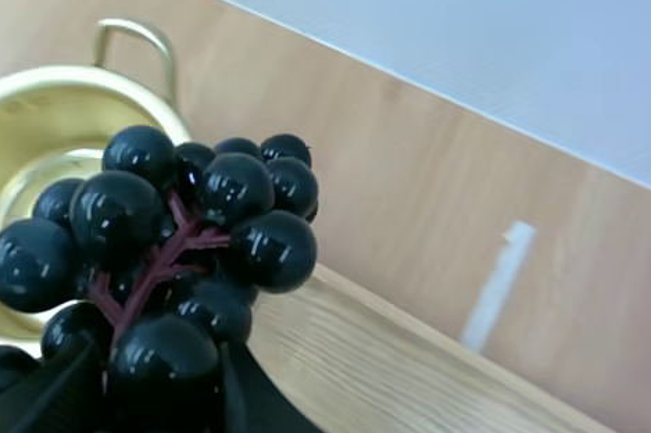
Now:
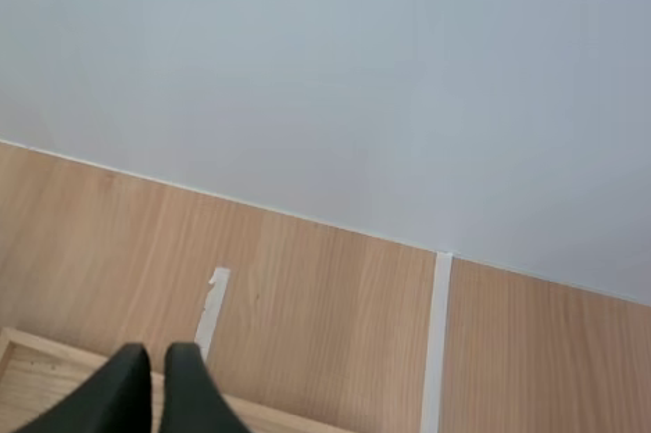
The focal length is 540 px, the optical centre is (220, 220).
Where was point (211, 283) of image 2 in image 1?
[507, 240]
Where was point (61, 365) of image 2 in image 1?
[322, 294]
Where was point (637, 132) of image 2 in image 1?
out of view
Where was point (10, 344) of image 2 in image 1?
hidden
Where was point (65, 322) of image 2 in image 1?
[327, 245]
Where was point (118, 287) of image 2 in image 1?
[393, 219]
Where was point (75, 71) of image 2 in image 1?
out of view
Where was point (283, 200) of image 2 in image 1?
[627, 157]
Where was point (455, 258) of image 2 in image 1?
out of view
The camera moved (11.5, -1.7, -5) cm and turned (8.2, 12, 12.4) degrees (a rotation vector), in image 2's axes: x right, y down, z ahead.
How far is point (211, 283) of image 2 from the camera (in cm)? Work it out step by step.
Same point in image 1: (507, 240)
Lens distortion: small
With the camera's turn undone = (507, 240) rotated by (-8.2, -12, -12.4) degrees = (383, 267)
Shift in x = 383 - 211 = 172 px
Pixels from centre = 383 - 220 = 163 px
Depth = (focal length * move right - pixels from centre * move ahead) / shift = (540 * 11.5 - 163 * (-5)) / 172 = (6210 - (-815)) / 172 = 7025 / 172 = 40.8 cm
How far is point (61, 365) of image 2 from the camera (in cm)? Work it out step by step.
Same point in image 1: (322, 294)
Lens distortion: small
With the camera's turn undone = (322, 294) rotated by (-8.2, -12, -12.4) degrees = (232, 360)
Shift in x = 232 - 61 = 171 px
Pixels from centre = 232 - 220 = 12 px
Depth = (focal length * move right - pixels from centre * move ahead) / shift = (540 * 11.5 - 12 * (-5)) / 171 = (6210 - (-60)) / 171 = 6270 / 171 = 36.7 cm
